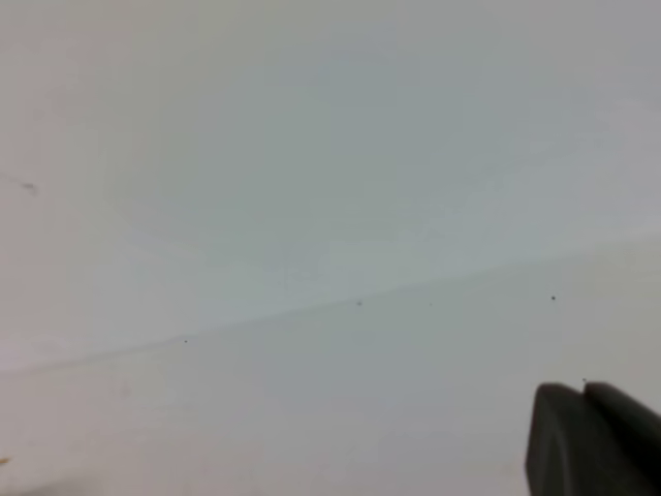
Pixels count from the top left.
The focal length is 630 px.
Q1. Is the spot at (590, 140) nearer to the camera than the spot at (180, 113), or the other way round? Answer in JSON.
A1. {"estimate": "spot at (180, 113)"}

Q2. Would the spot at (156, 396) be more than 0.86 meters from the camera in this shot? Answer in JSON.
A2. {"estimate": false}

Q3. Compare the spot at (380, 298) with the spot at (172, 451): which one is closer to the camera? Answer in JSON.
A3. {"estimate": "spot at (172, 451)"}

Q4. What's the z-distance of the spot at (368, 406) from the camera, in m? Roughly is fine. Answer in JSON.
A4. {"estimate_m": 0.54}

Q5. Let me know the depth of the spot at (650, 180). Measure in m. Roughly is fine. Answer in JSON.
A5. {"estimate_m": 0.66}

